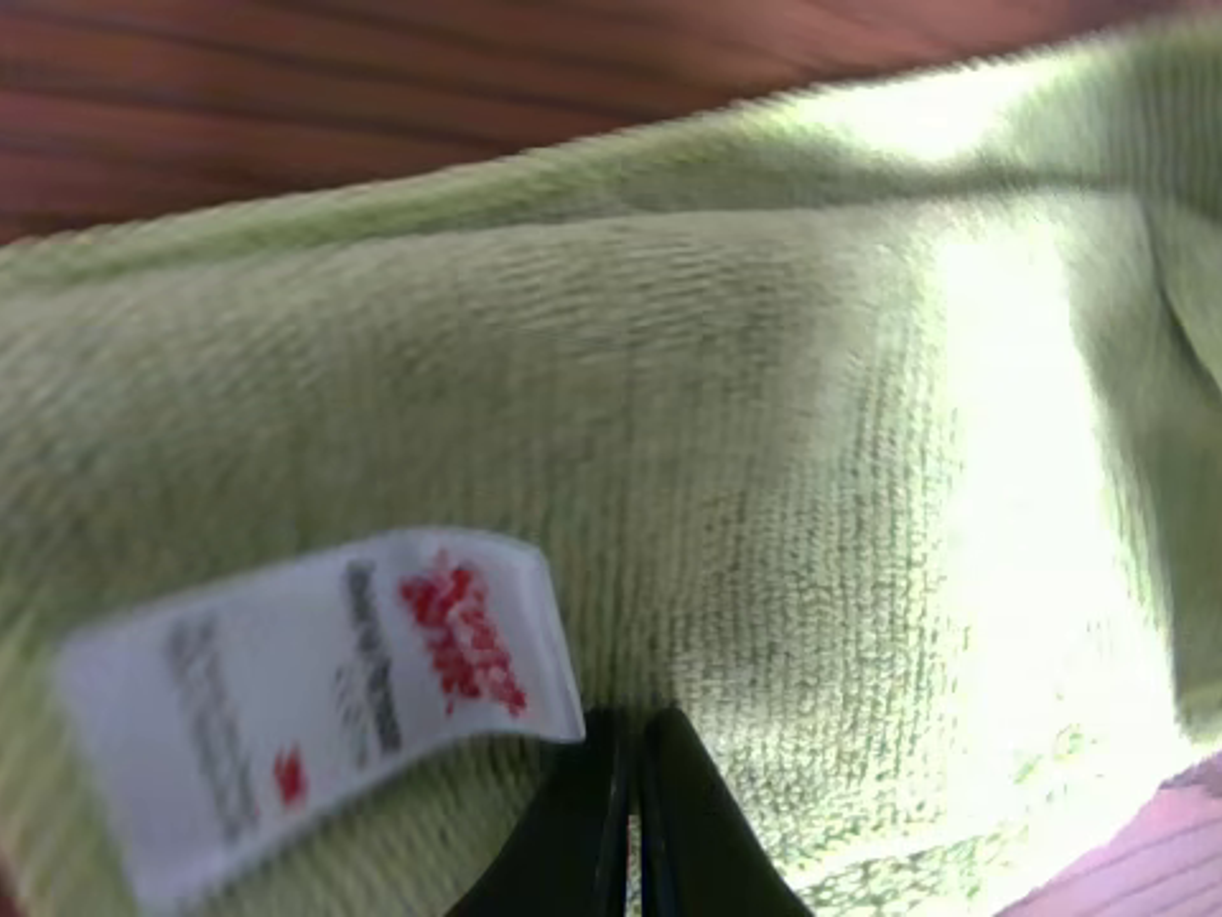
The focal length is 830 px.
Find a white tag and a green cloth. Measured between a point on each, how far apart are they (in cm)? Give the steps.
White tag: pixel (255, 696), depth: about 8.3 cm
Green cloth: pixel (917, 368), depth: about 10.7 cm
Difference across the image: about 8.3 cm
Depth difference = 10.7 - 8.3 = 2.4 cm
Total distance = sqrt(difference across the image^2 + depth difference^2) = sqrt(8.3^2 + 2.4^2) = 8.6 cm
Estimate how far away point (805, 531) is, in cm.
10.0
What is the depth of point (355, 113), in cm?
8.4
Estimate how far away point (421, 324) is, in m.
0.08
